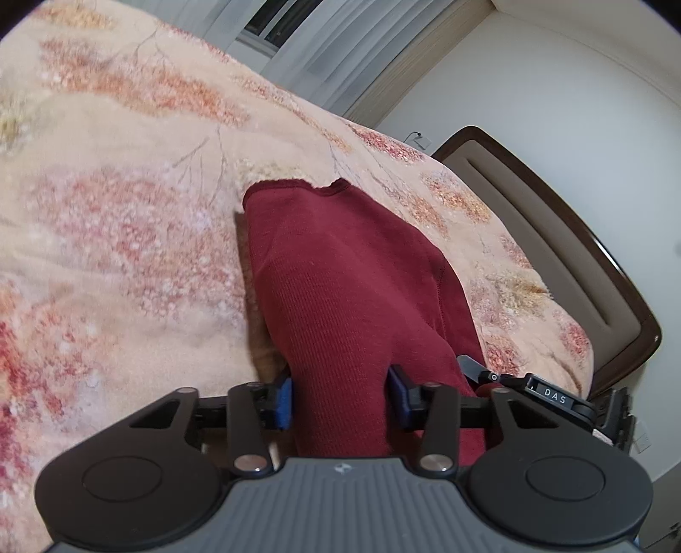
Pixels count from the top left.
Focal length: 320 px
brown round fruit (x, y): not visible
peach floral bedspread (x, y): (x=128, y=238)
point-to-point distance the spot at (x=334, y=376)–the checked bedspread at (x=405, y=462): not in this picture
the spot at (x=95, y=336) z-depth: 4.0 inches
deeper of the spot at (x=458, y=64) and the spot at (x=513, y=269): the spot at (x=458, y=64)
